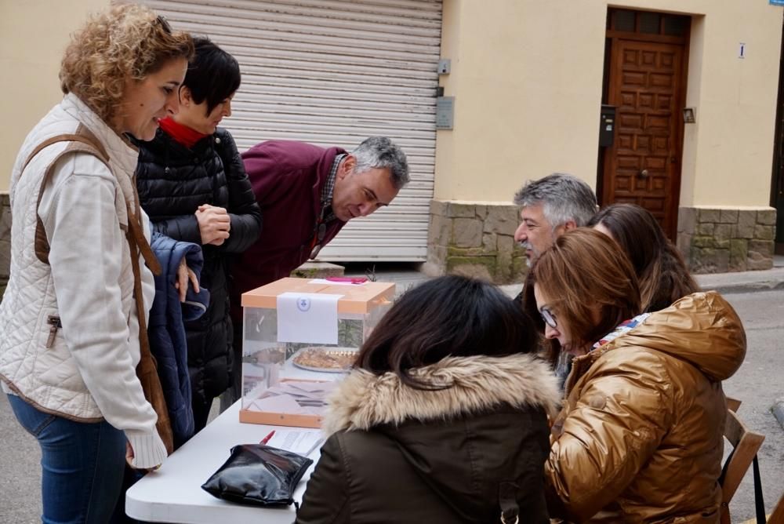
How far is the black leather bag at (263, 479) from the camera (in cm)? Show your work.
Opposite edges: (208, 478), (293, 502)
Real size ≈ 18.6 cm
Size in the image = √((293 - 208)² + (502 - 478)²) = 88 px
Focal length ≈ 850 px
Distance = focal length × real size / size in the image = 850 × 18.6 / 88 = 179.7 cm
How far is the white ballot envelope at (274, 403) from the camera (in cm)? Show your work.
Opposite edges: (249, 404), (301, 408)
Real size ≈ 14.6 cm
Size in the image = √((301 - 249)² + (408 - 404)²) = 52 px
Distance = focal length × real size / size in the image = 850 × 14.6 / 52 = 238.7 cm
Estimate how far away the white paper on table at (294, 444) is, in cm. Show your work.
Opposite edges: (267, 441), (321, 443)
Real size ≈ 13.9 cm
Size in the image = √((321 - 267)² + (443 - 441)²) = 54 px
Distance = focal length × real size / size in the image = 850 × 13.9 / 54 = 218.8 cm
